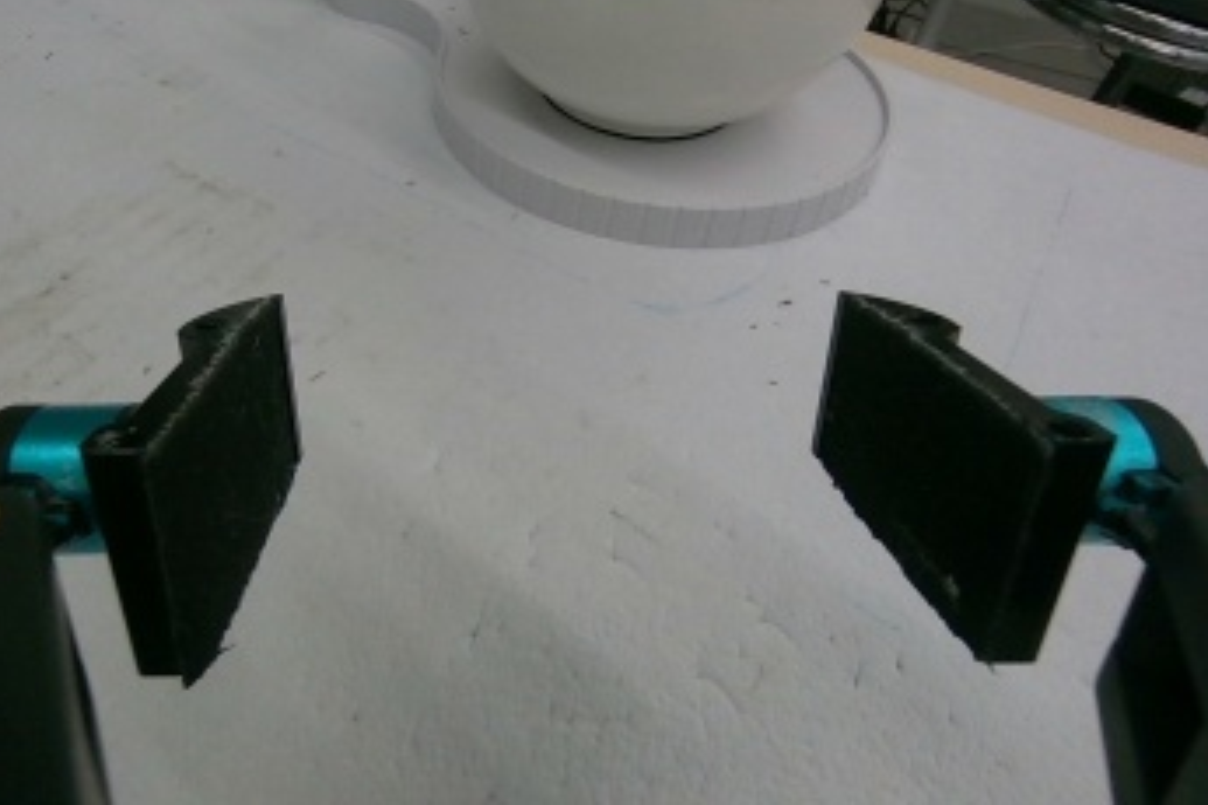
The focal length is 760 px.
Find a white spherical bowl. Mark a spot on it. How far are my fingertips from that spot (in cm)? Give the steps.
Where the fingertips would meet: pixel (556, 428), depth ≈ 11.2 cm
White spherical bowl: pixel (670, 57), depth ≈ 20.9 cm
Ahead = object depth - fingertip depth = 20.9 - 11.2 = 9.7 cm
Right of the fingertips ≈ 3.9 cm
Down from the fingertips ≈ -9.6 cm
Distance = sqrt(ahead^2 + right^2 + down^2) = sqrt(9.7^2 + 3.9^2 + (-9.6)^2) = 14.2 cm
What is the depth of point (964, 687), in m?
0.152
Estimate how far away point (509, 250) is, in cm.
23.5
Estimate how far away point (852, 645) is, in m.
0.157
